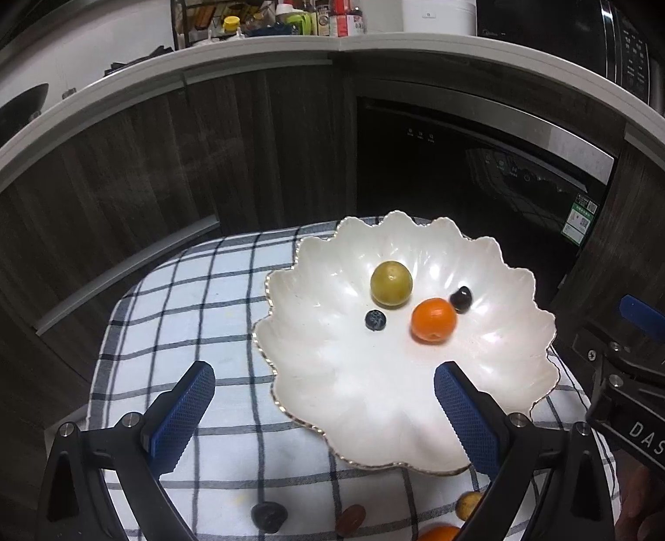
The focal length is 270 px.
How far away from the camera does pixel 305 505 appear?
15.5 cm

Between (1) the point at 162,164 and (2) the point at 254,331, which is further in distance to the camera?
(1) the point at 162,164

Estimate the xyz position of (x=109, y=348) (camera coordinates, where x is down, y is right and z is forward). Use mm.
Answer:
(97, -292, 250)

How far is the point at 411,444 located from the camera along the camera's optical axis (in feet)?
0.580

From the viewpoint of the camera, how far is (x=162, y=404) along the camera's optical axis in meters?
0.068

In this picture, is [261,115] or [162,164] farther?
[261,115]

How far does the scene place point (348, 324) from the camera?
0.287m

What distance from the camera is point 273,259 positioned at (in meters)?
0.376

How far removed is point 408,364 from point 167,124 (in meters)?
0.576

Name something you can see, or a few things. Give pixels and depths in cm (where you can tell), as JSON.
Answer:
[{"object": "small yellow fruit", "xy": [468, 505]}, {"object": "green-yellow round fruit", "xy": [391, 283], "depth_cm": 28.0}, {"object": "checked cloth", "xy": [188, 296], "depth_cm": 32.6}, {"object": "dark berry", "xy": [269, 517]}, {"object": "white scalloped bowl", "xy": [415, 410], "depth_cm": 21.0}, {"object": "blueberry", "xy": [376, 319], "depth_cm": 27.3}]

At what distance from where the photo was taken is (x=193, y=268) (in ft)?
1.209

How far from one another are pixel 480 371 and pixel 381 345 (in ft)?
0.359

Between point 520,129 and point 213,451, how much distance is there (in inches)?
24.13

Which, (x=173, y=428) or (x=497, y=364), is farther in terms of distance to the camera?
(x=497, y=364)

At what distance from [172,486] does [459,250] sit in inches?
15.93

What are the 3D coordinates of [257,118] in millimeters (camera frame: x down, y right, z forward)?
(-346, -164, 520)

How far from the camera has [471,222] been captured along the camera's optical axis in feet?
1.719

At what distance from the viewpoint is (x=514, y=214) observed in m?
0.426
